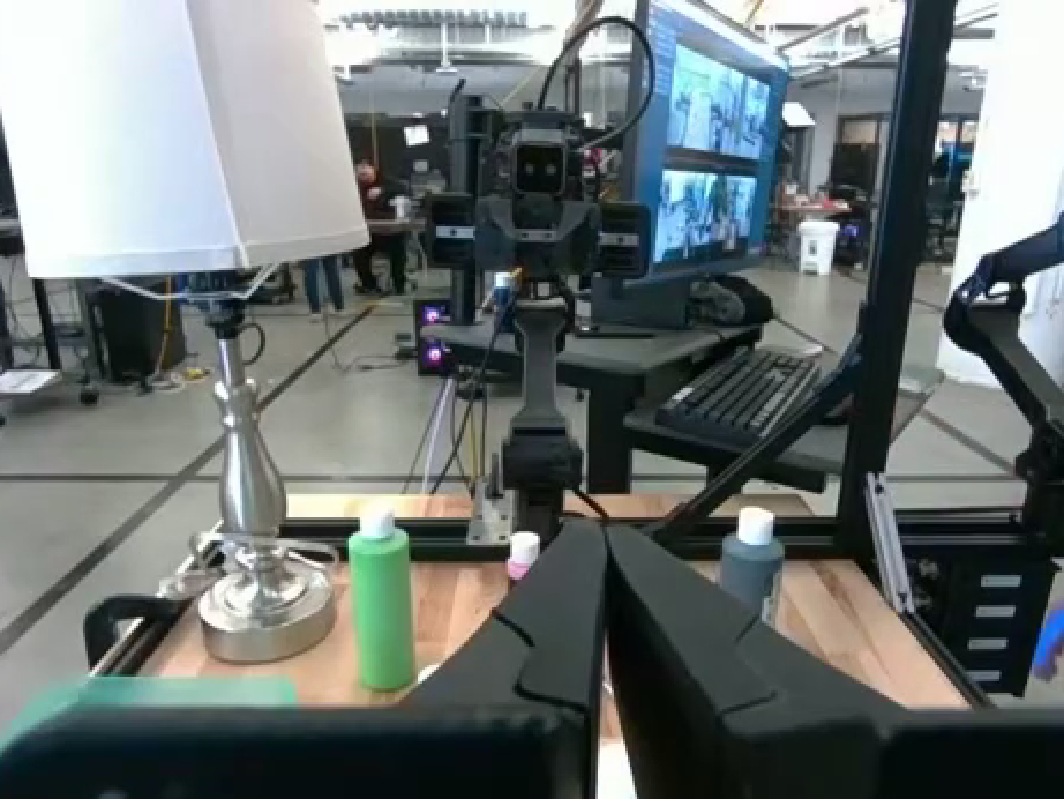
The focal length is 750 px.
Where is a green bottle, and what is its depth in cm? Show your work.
Position in the image: (377, 543)
Edges: (374, 504), (389, 688)
Apparent span = √((389 − 374)² + (688 − 504)²) = 185 px
True span ≈ 13.8 cm
Depth = focal length × true span / apparent span = 750 × 13.8 / 185 = 55.9 cm
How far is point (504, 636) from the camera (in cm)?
7.2
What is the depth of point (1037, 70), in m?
3.52
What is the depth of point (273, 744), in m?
0.04
